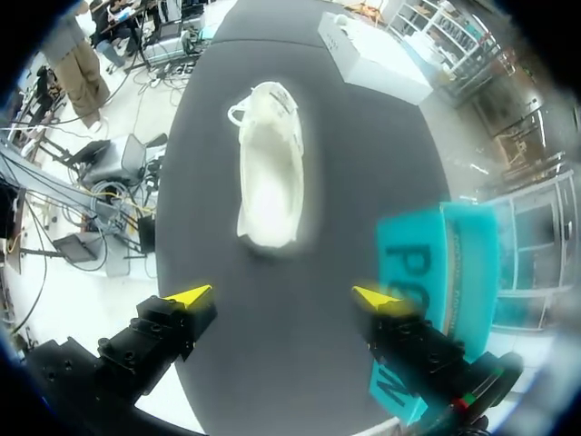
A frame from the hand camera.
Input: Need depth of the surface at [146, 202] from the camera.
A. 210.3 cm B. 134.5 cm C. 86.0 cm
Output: C
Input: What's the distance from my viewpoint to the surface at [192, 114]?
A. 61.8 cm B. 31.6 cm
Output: B
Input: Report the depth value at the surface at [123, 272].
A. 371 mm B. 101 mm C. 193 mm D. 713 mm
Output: D
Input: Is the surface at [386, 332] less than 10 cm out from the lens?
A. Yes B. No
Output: A
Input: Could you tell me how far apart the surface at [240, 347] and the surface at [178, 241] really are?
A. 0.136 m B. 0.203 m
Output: B
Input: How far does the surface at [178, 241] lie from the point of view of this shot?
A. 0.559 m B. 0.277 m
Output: B
